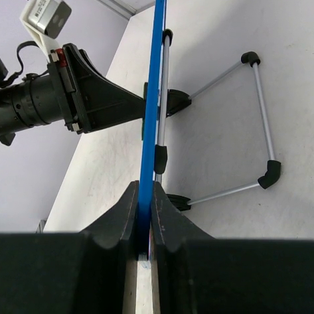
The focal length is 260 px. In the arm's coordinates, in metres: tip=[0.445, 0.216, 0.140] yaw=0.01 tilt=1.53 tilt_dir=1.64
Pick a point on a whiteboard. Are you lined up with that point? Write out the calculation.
Whiteboard: pixel (152, 108)
Spot straight below the gripper: (271, 231)
Error right in the image ≈ 0.035 m, after correcting for the viewing angle (in raw pixels, the point is left of the landing spot)
Error up in the image ≈ 0.025 m
Image right, in the arm's axes = (cos(yaw), sin(yaw)) = (cos(0.01), sin(0.01)) = (1.000, 0.010)
Image up, in the arm's axes = (-sin(yaw), cos(yaw)) = (-0.010, 1.000)
Move = error right × image right + error up × image up = 0.035 × (1.000, 0.010) + 0.025 × (-0.010, 1.000) = (0.035, 0.025) m
Goal = tip + move = (0.445, 0.216) + (0.035, 0.025) = (0.480, 0.241) m
Distance to move = √(0.035² + 0.025²) = 0.043 m
Lined up (within 0.02 m)? 0.043 ≥ 0.02, so no
